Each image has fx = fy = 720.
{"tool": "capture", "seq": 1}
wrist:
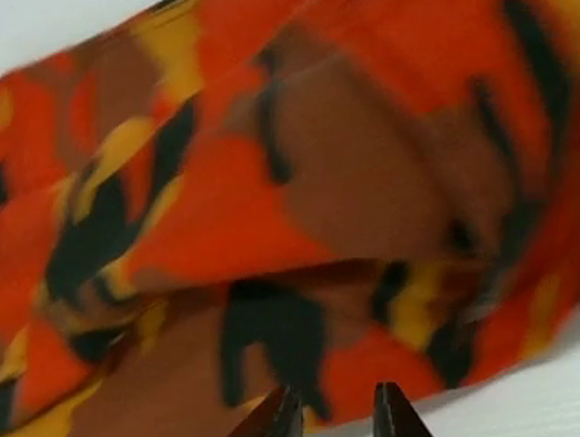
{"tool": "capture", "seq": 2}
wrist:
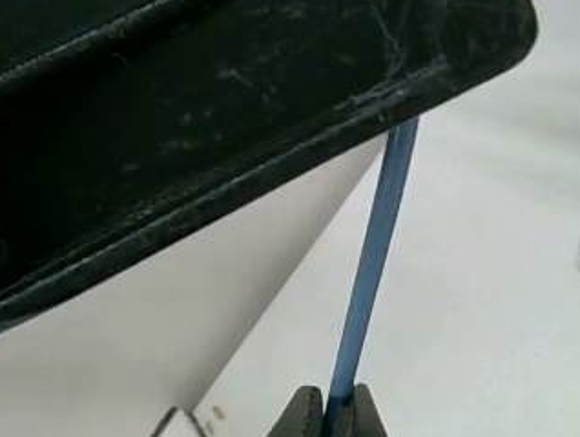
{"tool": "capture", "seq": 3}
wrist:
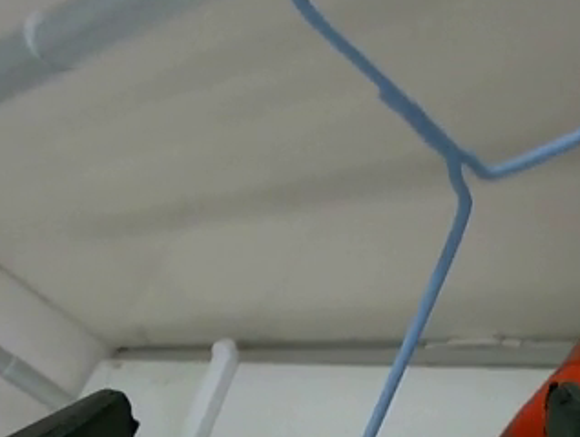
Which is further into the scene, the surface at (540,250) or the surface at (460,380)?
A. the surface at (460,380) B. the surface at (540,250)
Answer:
A. the surface at (460,380)
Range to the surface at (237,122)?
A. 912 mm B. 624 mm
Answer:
B. 624 mm
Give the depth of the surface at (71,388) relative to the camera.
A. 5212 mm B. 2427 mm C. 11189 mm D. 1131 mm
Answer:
D. 1131 mm
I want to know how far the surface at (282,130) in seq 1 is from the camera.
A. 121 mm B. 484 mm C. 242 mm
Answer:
C. 242 mm
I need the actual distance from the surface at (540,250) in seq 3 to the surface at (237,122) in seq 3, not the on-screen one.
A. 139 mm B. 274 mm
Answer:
B. 274 mm
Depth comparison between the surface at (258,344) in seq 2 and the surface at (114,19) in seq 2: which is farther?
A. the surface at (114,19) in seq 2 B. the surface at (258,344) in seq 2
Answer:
B. the surface at (258,344) in seq 2
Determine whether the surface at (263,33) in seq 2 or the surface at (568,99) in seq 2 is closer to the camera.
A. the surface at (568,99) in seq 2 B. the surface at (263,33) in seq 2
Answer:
B. the surface at (263,33) in seq 2
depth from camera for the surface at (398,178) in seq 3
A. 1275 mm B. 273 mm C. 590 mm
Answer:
C. 590 mm
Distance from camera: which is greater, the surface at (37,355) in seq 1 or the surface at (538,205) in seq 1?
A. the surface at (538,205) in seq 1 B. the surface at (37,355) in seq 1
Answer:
B. the surface at (37,355) in seq 1
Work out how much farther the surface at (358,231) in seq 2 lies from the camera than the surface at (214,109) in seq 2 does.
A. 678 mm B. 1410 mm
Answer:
A. 678 mm
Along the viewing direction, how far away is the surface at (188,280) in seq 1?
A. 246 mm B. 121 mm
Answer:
A. 246 mm
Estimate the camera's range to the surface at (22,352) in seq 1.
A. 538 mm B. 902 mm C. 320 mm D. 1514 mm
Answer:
C. 320 mm
